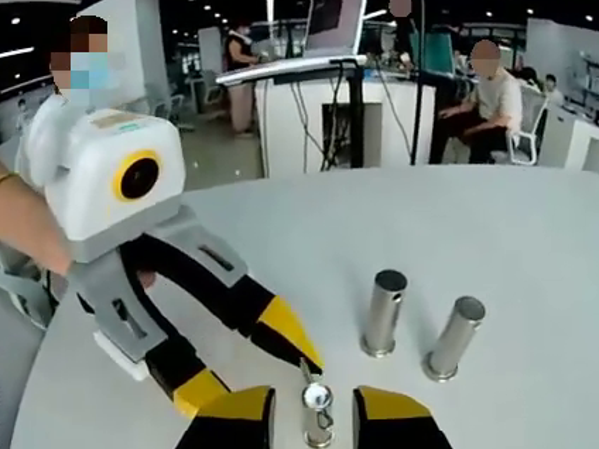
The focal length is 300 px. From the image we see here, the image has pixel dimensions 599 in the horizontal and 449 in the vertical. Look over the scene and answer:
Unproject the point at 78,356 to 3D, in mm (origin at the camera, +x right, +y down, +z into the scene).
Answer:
(-195, 109, 190)

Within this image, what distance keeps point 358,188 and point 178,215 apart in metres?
0.29

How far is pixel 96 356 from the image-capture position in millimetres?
192

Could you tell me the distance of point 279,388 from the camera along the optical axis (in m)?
0.17

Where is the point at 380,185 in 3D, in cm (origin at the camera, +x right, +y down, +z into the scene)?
(11.6, -5.7, 41.8)

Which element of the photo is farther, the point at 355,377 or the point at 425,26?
the point at 425,26

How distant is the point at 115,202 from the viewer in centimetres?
12.0

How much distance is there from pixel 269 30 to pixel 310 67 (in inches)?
193.98

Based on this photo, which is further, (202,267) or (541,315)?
(541,315)

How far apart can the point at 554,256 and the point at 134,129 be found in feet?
1.36

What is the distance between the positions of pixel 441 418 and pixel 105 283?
21.1 cm

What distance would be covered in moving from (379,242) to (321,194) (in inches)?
4.98

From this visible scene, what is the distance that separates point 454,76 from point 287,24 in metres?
4.03

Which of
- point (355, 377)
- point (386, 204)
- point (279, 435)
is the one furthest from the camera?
point (386, 204)

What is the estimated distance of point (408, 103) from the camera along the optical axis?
178.0cm

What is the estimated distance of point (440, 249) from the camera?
0.945 ft

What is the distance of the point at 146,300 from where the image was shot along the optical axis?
134mm

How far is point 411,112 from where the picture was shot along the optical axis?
5.930ft

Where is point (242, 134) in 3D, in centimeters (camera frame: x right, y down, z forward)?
(-71.8, -115.0, 364.9)

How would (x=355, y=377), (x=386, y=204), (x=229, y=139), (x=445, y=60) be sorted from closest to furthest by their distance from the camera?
1. (x=355, y=377)
2. (x=386, y=204)
3. (x=445, y=60)
4. (x=229, y=139)

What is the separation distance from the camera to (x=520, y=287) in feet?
0.75

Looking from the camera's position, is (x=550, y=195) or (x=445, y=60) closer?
(x=550, y=195)

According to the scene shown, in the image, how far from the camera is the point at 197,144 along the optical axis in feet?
11.53
